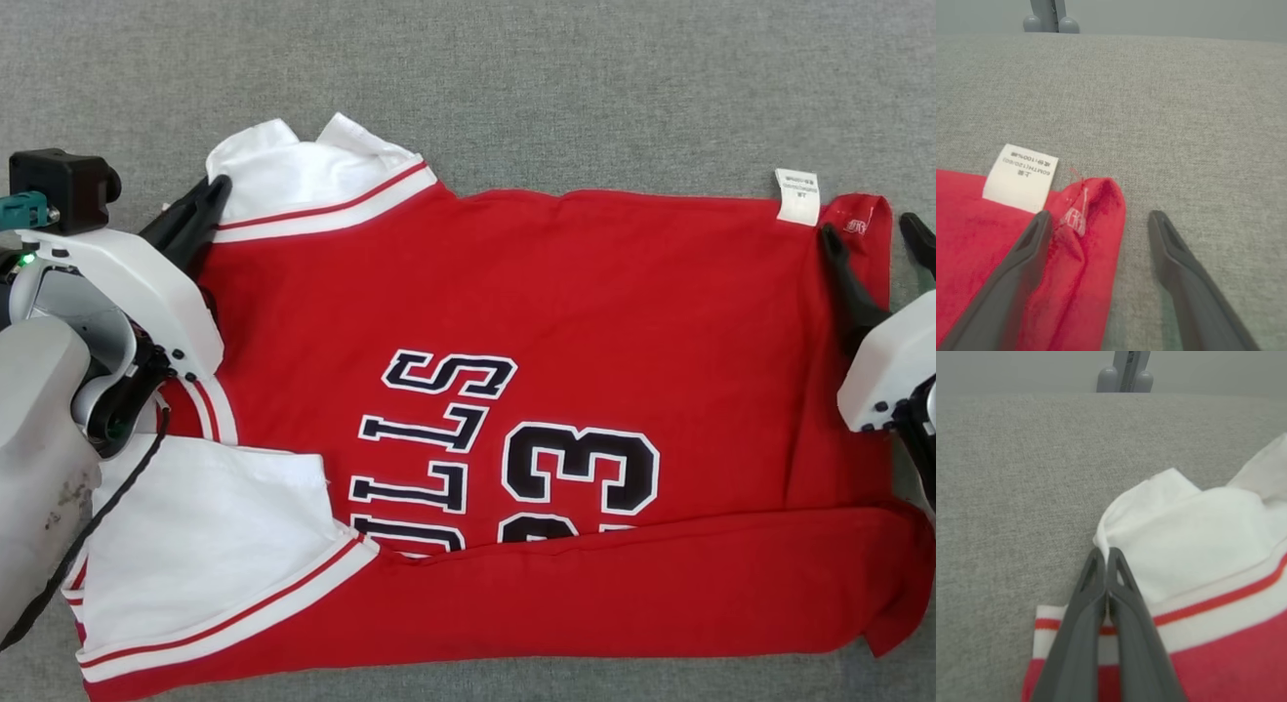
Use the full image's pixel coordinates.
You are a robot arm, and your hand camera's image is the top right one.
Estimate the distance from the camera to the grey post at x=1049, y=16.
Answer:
18.7 inches
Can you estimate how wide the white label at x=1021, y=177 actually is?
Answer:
1.0 inches
